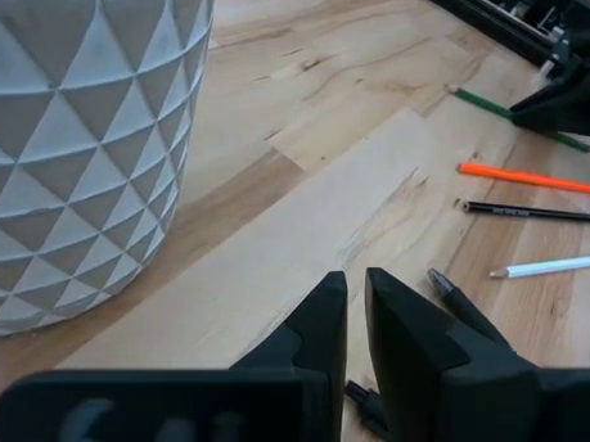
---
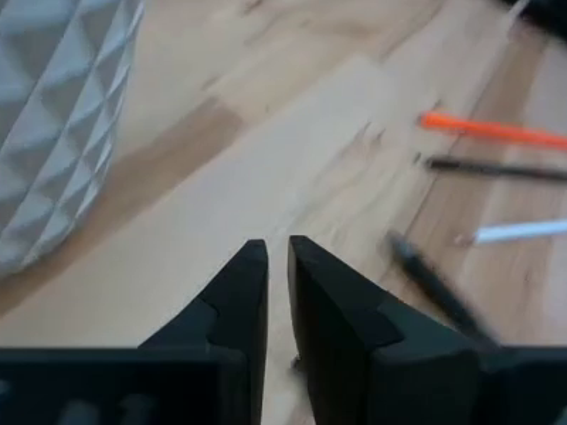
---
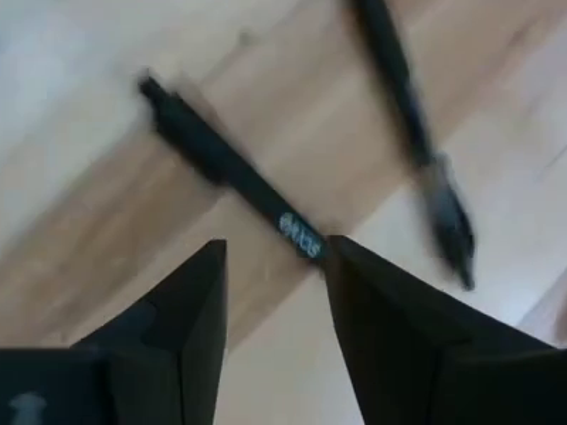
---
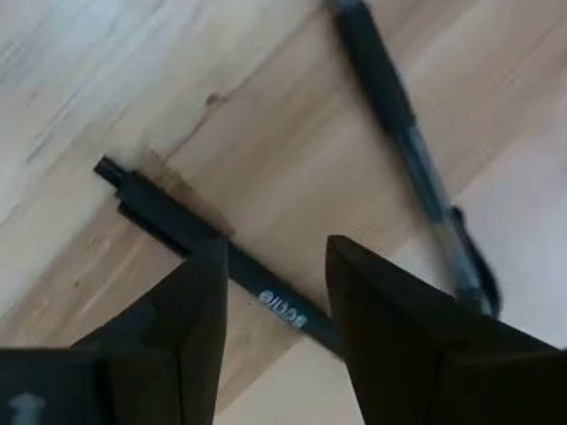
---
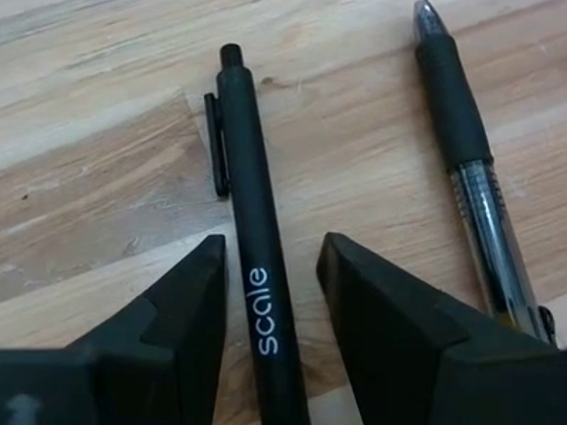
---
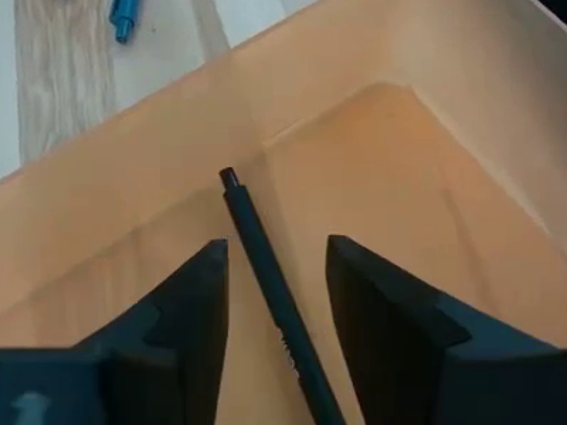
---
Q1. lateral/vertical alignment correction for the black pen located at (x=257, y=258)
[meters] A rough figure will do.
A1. Left by 0.00 metres; down by 0.04 metres.

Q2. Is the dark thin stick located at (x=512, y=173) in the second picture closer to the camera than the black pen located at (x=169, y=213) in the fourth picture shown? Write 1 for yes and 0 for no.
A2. 0

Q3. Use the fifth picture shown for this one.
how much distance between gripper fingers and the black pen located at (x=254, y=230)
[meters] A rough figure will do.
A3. 0.01 metres.

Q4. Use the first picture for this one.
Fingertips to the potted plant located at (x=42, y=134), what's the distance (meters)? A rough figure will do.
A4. 0.08 metres.

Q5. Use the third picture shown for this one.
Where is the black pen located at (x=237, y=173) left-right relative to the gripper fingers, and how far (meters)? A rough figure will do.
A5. Left by 0.01 metres.

